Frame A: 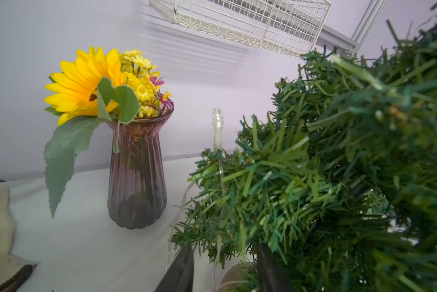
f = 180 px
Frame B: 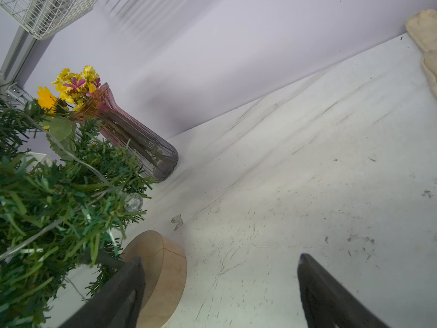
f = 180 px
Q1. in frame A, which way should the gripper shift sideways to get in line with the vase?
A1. left

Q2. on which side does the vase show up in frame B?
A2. left

